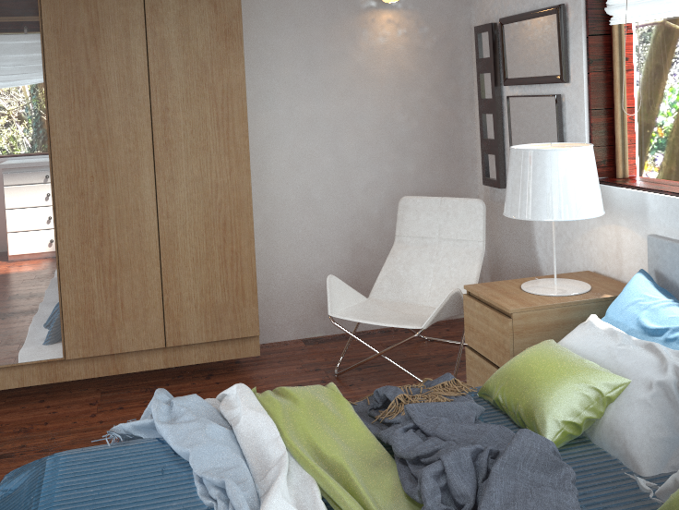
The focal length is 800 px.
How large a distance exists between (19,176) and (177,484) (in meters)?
1.81

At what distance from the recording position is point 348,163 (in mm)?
4510

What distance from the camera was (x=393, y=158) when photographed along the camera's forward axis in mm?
4570

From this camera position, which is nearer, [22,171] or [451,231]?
[22,171]

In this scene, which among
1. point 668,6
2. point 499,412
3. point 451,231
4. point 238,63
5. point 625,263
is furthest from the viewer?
point 451,231

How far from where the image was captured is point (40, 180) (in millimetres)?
3560

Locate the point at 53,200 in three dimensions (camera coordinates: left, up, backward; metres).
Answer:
(1.27, 0.25, -3.59)

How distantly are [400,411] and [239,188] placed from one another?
1.61 meters

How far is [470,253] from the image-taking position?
13.2ft

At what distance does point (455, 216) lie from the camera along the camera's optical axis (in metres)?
4.09

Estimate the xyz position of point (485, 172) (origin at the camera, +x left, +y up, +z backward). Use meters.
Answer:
(-0.83, 0.47, -4.52)

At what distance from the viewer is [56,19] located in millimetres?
3436

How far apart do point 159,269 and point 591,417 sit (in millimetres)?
2100

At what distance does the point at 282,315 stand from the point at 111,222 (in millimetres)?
1252

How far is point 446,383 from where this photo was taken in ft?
9.13

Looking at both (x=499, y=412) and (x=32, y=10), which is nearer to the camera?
(x=499, y=412)

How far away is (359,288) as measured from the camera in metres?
4.65

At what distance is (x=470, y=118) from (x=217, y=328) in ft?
6.29

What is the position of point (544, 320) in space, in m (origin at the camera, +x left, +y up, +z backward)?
(-0.78, -0.24, -3.13)

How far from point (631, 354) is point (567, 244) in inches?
54.5

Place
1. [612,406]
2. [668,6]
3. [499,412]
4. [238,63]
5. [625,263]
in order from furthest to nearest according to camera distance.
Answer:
1. [238,63]
2. [625,263]
3. [668,6]
4. [499,412]
5. [612,406]

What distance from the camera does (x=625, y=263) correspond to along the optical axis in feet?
11.2

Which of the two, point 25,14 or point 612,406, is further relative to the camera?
point 25,14
